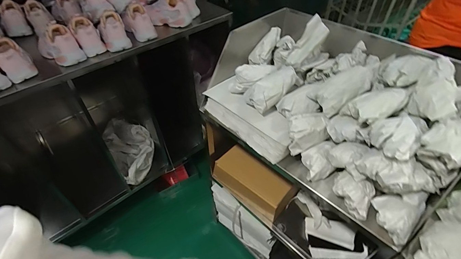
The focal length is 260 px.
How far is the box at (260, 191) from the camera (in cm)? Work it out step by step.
Edge pixels: (219, 158), (284, 208)
True size ≈ 31.0 cm
Size in pixels = √((284 − 219)² + (208 − 158)²) = 82 px
Distance = focal length × true size ÷ size in pixels = 260 × 31.0 ÷ 82 = 98.3 cm
